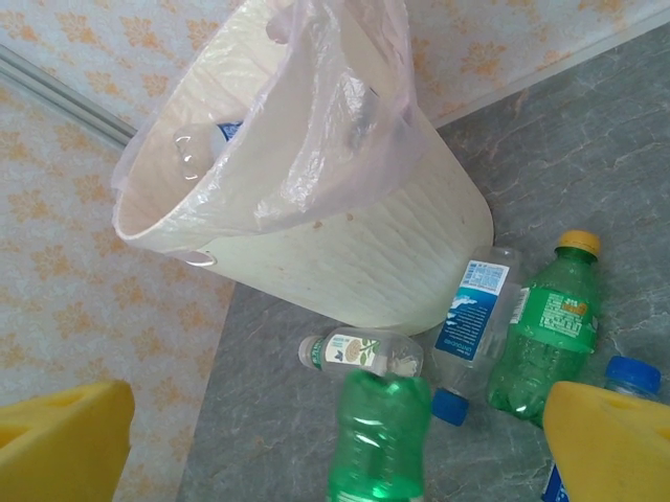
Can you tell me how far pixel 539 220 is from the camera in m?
0.41

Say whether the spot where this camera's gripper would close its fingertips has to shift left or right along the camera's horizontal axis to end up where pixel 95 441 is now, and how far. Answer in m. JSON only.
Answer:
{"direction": "left", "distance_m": 0.048}

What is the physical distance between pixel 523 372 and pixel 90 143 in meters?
0.76

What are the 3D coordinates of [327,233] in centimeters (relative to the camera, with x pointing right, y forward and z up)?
(-0.9, 29.6, 1.0)

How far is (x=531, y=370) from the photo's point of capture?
306mm

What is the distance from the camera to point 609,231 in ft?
1.19

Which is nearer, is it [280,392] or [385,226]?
[385,226]

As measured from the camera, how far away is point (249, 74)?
1.468ft

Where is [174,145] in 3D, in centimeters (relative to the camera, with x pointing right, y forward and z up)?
(-17.6, 43.4, 10.8)

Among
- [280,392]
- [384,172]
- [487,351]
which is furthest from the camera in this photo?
[280,392]

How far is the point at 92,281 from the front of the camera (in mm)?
668

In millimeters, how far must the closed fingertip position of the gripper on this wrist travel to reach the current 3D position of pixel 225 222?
184

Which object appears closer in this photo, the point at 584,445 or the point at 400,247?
the point at 584,445

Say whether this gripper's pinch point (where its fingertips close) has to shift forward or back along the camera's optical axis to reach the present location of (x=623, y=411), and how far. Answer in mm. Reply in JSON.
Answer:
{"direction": "back", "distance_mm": 18}

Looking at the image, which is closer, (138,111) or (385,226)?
(385,226)

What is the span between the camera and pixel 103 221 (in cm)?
70.1

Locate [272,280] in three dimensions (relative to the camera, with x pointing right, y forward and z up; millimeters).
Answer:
(-54, 334, -27)

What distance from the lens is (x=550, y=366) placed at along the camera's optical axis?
0.30 meters

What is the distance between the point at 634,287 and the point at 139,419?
28.09 inches

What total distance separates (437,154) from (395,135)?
123 mm

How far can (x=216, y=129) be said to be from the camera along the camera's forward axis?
0.43 m

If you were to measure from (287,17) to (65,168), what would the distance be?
50.5 cm

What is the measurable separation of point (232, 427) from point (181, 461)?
19.5 cm

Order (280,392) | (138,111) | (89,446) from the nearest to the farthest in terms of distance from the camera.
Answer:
(89,446), (280,392), (138,111)

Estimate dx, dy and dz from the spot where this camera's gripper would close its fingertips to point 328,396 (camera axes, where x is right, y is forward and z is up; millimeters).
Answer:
(-14, 406, -148)

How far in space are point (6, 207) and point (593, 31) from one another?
2.710 ft

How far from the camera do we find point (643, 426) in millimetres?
70
